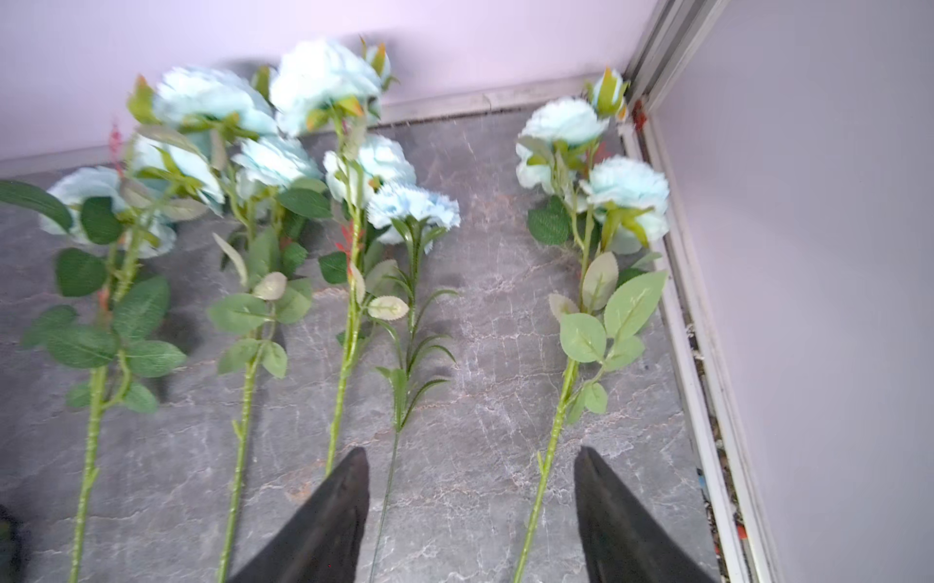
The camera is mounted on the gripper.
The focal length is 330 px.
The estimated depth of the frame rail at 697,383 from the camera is 27.7 centimeters.
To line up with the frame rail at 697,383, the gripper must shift right.
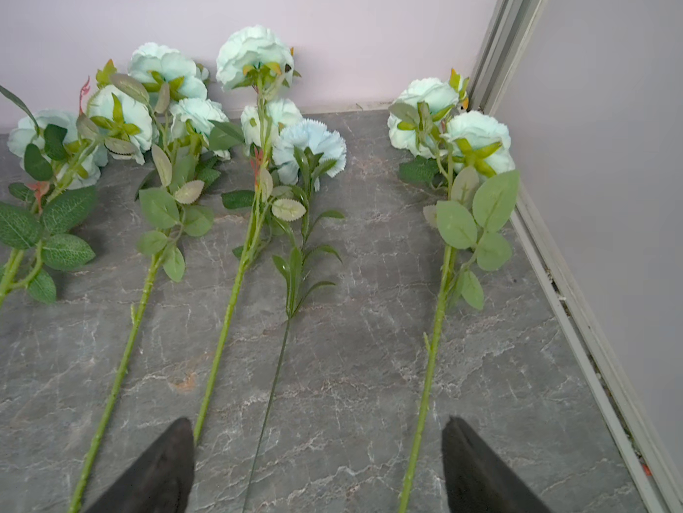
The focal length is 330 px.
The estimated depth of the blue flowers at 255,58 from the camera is 32.0 centimeters.
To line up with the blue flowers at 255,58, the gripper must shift left.
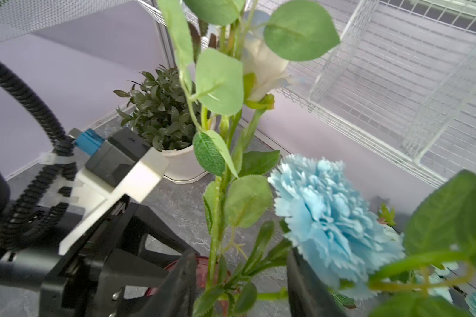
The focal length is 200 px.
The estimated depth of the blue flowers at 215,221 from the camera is 16.3 centimeters.
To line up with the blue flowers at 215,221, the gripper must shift left.
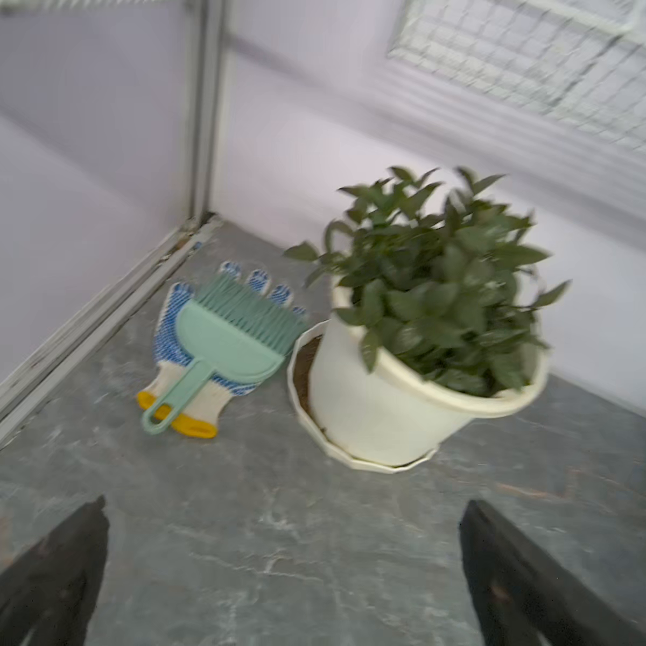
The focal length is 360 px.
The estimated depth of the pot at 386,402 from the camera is 25.5 centimeters.
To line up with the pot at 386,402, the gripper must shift right.
